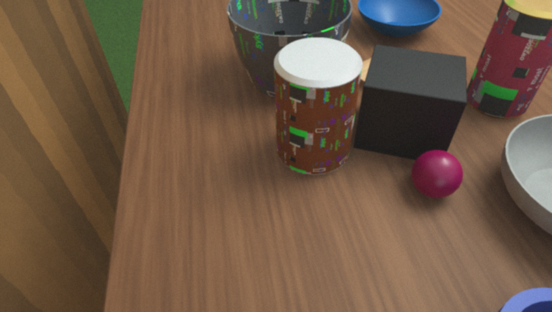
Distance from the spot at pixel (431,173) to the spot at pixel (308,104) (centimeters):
12.1
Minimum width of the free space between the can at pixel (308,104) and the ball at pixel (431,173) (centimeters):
6.1
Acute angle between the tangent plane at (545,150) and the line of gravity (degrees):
52
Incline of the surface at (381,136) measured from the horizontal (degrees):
90
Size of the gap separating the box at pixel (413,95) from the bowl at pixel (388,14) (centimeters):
13.2
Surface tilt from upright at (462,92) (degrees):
89
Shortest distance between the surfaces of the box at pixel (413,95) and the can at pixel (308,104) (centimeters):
0.5
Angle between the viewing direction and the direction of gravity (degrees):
44
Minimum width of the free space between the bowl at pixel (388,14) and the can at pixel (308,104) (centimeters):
18.9
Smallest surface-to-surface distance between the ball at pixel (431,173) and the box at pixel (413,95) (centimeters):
1.2
